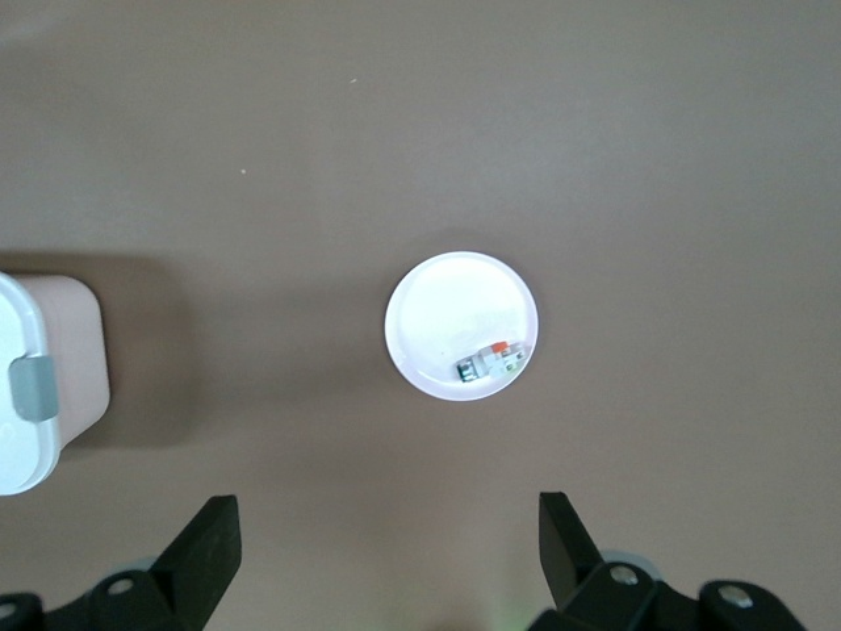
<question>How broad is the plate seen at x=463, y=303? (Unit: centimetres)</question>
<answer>~18.6 cm</answer>
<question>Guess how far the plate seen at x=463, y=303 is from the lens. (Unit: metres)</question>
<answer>~0.626 m</answer>
